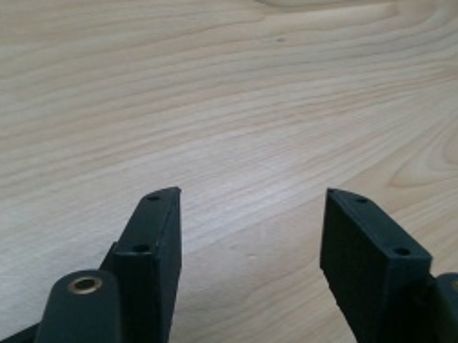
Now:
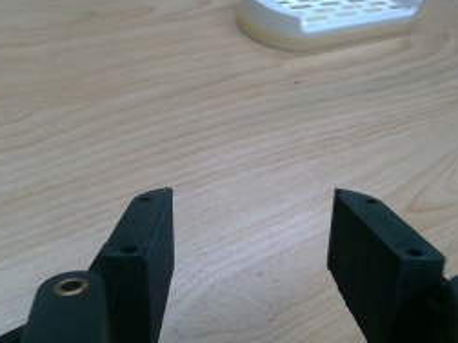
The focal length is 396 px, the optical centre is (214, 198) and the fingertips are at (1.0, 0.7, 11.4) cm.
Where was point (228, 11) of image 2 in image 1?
out of view
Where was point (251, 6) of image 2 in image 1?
out of view
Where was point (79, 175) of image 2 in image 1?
[31, 126]
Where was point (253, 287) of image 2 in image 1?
[226, 262]
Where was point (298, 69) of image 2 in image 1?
[282, 27]
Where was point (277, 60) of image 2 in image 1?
[260, 14]
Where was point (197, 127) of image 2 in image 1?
[169, 81]
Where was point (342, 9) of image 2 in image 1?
out of view
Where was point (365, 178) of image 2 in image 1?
[347, 149]
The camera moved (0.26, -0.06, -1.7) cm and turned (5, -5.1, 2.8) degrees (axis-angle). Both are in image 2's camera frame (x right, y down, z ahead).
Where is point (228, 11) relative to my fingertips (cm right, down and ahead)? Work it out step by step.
Same point in image 1: out of view, so can't triangulate
Estimated depth ≈ 30.0 cm
Right of the camera = (x - centre x) · depth / focal length = (228 - 214) · 30.0 / 396 = 1.1 cm
Down from the camera = (y - centre y) · depth / focal length = (11 - 198) · 30.0 / 396 = -14.2 cm
Offset = (right, down, depth) - fingertips = (1.1, -14.2, 30.0) - (1.0, 0.7, 11.4) = (0.1, -14.9, 18.6) cm
Between the fingers? no
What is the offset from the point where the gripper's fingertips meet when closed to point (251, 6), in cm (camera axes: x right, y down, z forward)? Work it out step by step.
Same point in image 1: out of view, so can't triangulate
Estimated depth ≈ 26.5 cm
Right of the camera ≈ 2.5 cm
Down from the camera ≈ -13.0 cm
Offset = (right, down, depth) - fingertips = (2.5, -13.0, 26.5) - (1.0, 0.7, 11.4) = (1.5, -13.7, 15.1) cm
Between the fingers? no
